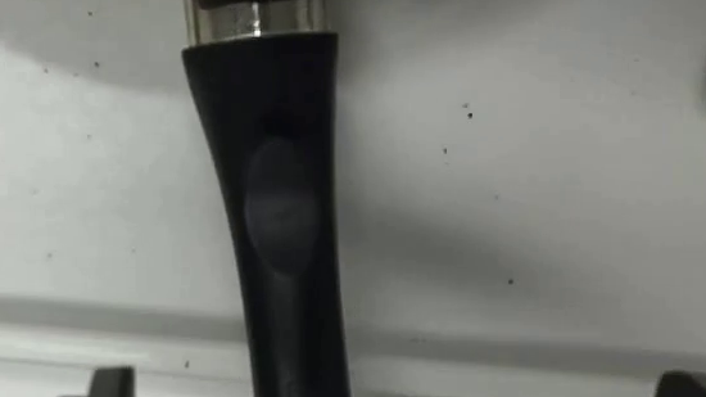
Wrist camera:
Tell me the distance between the camera and the spot at (40,302). A rough figure will do. Use a full sentence. The picture puts the spot at (40,302) at a depth of 12 in.
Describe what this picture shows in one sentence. A black handle with a shiny metal collar at its top end is seen against a pale surface dotted with small dark specks.
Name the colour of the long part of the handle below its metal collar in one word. Black
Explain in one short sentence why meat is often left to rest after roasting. Resting helps the meat keep more of its juices when it is cut.
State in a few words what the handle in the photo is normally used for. Gripping and lifting something
